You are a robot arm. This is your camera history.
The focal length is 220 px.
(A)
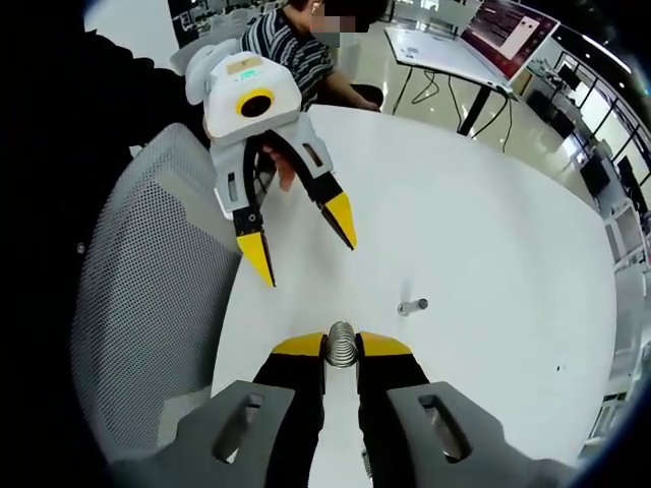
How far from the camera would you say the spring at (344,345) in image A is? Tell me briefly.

Looks like 10.9cm.

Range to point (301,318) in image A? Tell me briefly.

That's 23.4cm.

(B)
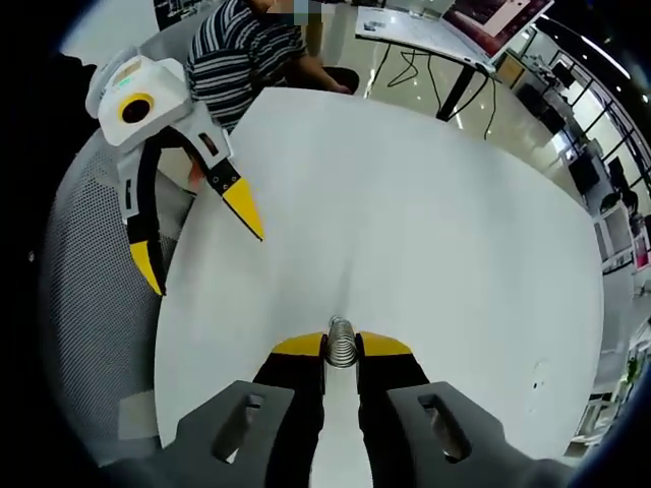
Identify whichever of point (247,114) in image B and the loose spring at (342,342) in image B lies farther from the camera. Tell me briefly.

It would be point (247,114) in image B.

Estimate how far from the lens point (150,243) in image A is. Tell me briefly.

16.8cm from the camera.

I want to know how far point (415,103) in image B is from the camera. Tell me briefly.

Maybe 149.5cm.

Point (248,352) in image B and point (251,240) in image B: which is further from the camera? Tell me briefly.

My answer is point (251,240) in image B.

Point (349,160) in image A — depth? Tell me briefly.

Roughly 33.1cm from the viewpoint.

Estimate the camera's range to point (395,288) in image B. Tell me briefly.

Close to 22.4cm.

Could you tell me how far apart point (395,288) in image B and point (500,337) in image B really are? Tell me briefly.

18.6cm

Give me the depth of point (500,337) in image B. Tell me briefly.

Maybe 20.9cm.

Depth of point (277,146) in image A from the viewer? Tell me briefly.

I'd estimate 17.8cm.

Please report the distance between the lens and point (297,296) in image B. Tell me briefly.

Around 21.3cm.

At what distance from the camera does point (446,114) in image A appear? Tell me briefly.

Its depth is about 158.5cm.

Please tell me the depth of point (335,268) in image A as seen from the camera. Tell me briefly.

Around 25.9cm.

